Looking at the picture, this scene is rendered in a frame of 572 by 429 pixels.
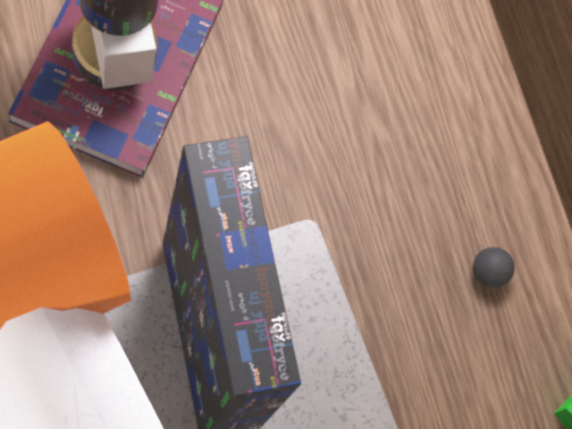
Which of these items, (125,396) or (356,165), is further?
(356,165)

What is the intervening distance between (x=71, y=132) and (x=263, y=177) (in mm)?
201

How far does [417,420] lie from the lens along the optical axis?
123.6cm

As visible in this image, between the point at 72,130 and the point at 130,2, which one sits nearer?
the point at 130,2

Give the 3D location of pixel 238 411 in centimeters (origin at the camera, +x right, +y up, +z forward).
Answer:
(-3.9, -16.2, 102.0)

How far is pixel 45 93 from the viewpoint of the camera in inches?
49.50

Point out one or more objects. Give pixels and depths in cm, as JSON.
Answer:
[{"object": "box", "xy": [227, 290], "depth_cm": 96.0}]

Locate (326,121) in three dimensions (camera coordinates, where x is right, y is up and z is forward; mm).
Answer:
(43, 98, 1321)

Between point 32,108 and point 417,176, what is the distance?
15.97 inches

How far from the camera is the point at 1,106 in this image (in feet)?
4.17

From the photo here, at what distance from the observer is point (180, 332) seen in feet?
3.97

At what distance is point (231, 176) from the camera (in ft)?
3.25

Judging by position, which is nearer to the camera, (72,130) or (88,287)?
(88,287)

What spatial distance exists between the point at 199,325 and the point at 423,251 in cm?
31.9

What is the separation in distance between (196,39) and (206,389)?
0.40 m

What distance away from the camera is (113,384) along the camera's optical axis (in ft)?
1.92

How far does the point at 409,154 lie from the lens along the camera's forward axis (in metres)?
1.32

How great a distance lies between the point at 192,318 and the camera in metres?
1.10
